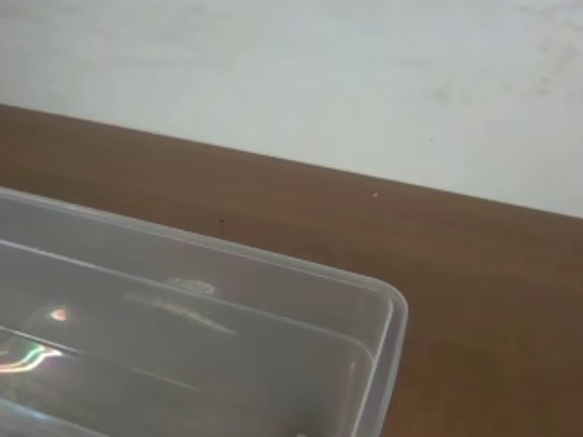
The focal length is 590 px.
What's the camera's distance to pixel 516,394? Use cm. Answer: 36.6 cm.
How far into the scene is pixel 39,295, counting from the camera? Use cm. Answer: 35.1 cm.
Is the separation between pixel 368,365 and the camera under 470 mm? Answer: Yep.
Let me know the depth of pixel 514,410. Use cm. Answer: 35.3 cm.
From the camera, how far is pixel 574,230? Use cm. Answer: 57.4 cm.
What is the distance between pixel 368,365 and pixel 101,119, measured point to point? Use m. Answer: 0.570 m.
